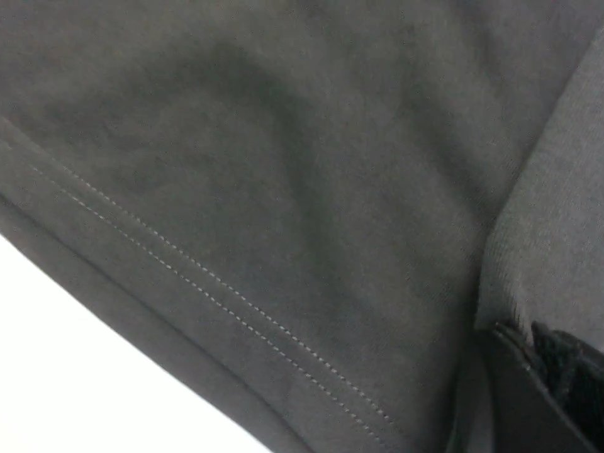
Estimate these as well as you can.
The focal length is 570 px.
Query: What is the distance between the spot at pixel (247, 321) and the spot at pixel (204, 61), measured point to point in centimeters?
Result: Around 8.7cm.
Query: Nearer to camera: the spot at pixel (148, 249), or the spot at pixel (581, 312)?
Result: The spot at pixel (581, 312).
Query: What's the distance from my viewpoint to the spot at pixel (577, 353) in centimeters?
Result: Around 10.4cm.
Query: Camera distance of the spot at pixel (204, 61) in centimeters?
Result: Around 18.9cm.
Query: Estimate the distance between the camera and the spot at pixel (247, 321). [centimeters]
Result: Around 18.3cm.
Query: depth from camera for the spot at pixel (94, 296)
[centimeters]
Result: Around 19.7cm.
Query: I'd like to know the distance between the spot at pixel (577, 353) and the spot at pixel (148, 249). [centimeters]
Result: Around 13.5cm.
Query: Depth reading at the spot at pixel (80, 321) in centimeters?
Result: Around 19.8cm.
